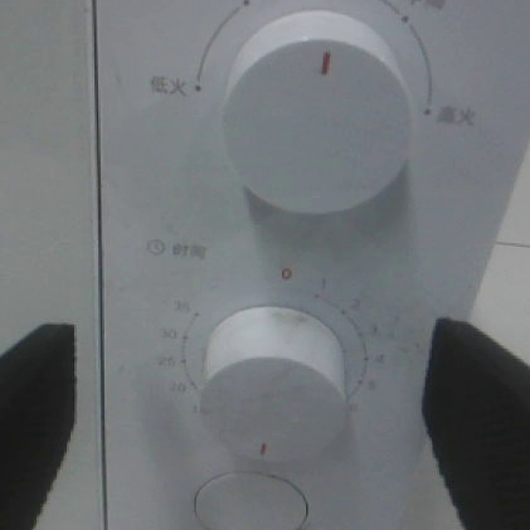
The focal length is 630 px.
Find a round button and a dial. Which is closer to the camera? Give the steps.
Round button: pixel (236, 501), depth ≈ 19.6 cm
Dial: pixel (317, 101), depth ≈ 11.5 cm
Compare the depths: 11.5 < 19.6
Closer to the camera: dial
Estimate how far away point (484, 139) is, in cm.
13.5
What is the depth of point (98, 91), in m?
0.134
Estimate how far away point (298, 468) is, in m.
0.187
